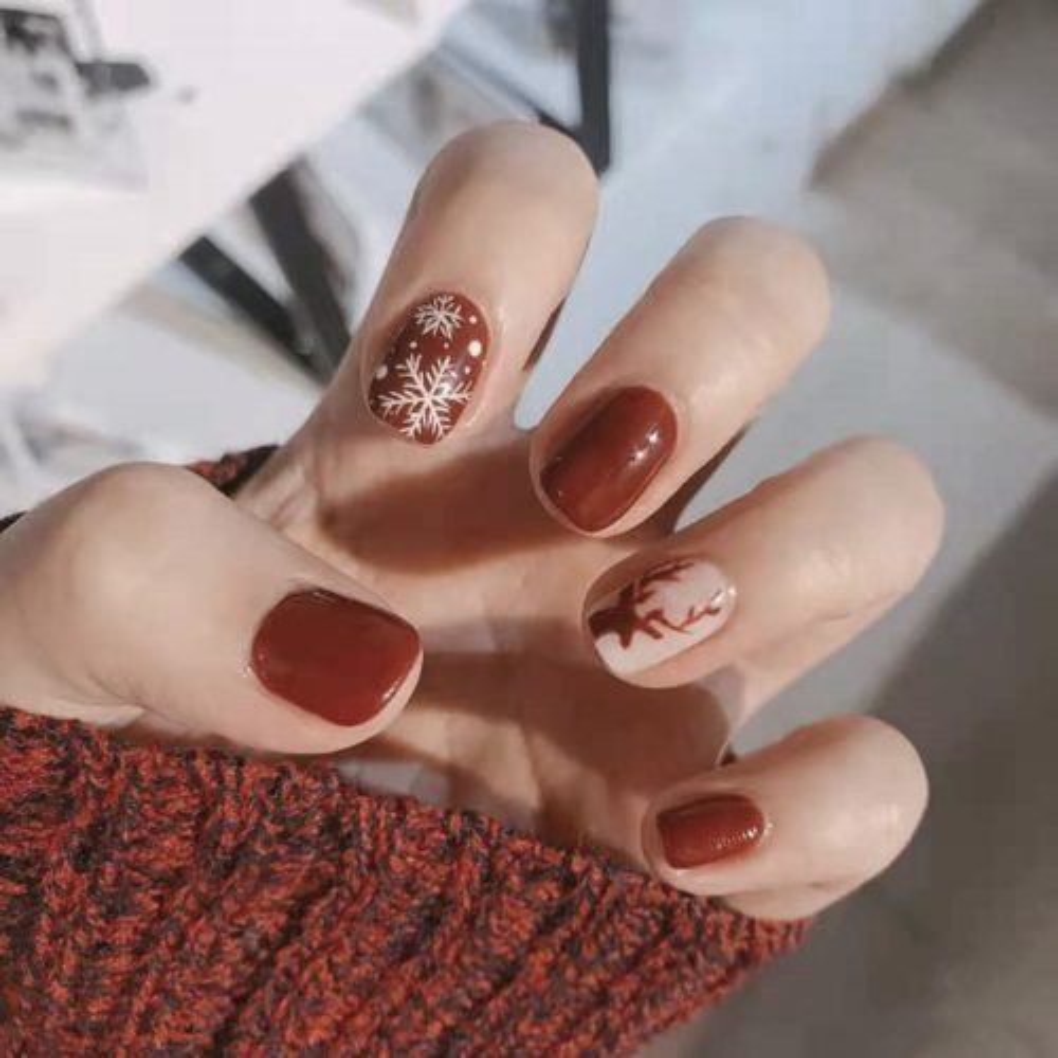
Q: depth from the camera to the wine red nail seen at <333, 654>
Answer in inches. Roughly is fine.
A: about 7in
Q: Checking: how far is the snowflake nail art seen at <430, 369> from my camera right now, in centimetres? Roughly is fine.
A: about 18cm
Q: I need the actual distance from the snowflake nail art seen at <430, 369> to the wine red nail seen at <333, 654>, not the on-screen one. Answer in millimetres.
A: about 27mm
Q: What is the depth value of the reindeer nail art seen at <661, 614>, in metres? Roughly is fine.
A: about 0.18m
